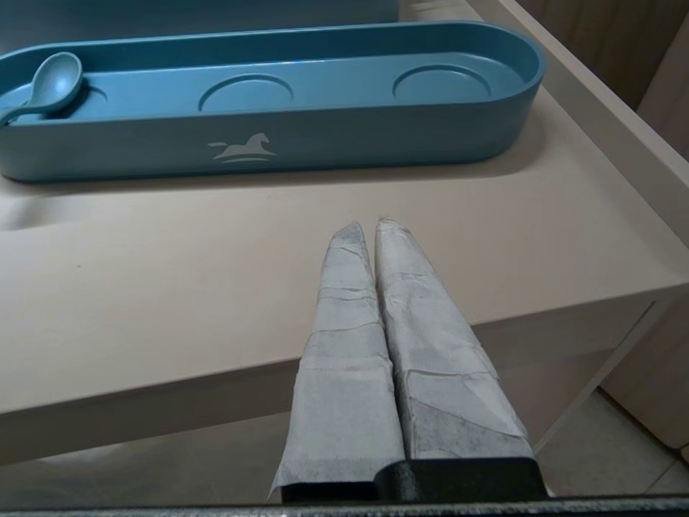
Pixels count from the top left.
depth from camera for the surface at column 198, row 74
36.2 centimetres
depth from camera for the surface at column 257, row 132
29.2 centimetres
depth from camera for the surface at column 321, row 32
35.2 centimetres
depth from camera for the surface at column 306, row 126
29.0 centimetres
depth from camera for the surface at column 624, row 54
90.8 centimetres
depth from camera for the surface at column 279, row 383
24.7 centimetres
